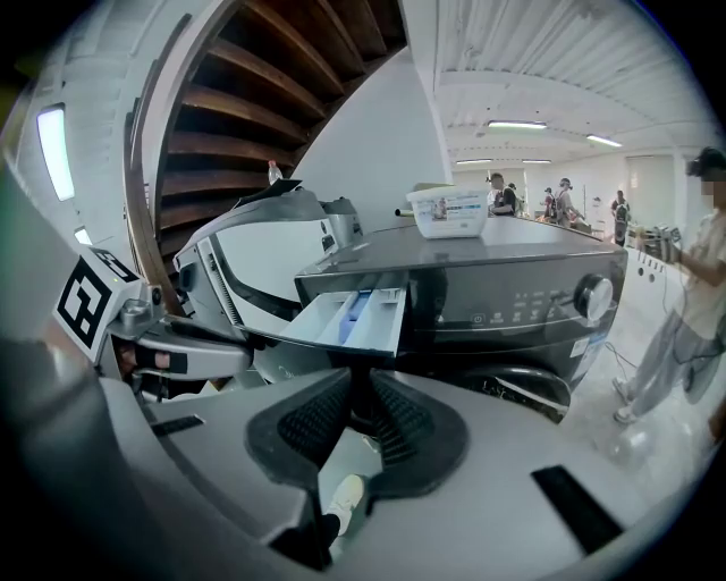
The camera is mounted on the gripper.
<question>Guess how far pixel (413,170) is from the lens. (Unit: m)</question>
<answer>That's 1.30 m.</answer>
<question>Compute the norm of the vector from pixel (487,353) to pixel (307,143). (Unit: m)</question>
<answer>Looks like 1.97 m.</answer>
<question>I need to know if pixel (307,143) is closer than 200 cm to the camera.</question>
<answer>Yep</answer>
